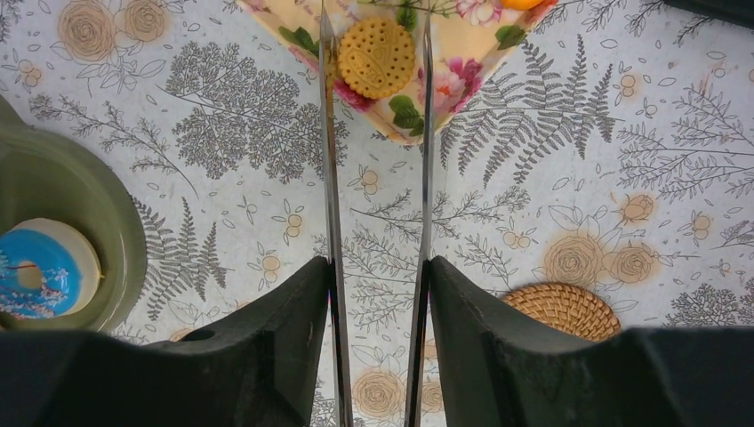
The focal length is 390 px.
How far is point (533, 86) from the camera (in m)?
0.248
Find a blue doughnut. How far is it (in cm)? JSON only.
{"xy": [40, 267], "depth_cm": 25.0}
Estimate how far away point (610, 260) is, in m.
0.266
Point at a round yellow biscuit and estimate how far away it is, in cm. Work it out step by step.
Location: (377, 57)
Endpoints: (338, 58), (414, 58)
Size in the image = 414 − 338 = 76 px
Actual size ≈ 4.7 cm
Distance = focal length × actual size ÷ size in the image = 390 × 4.7 ÷ 76 = 24.1 cm
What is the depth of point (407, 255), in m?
0.272
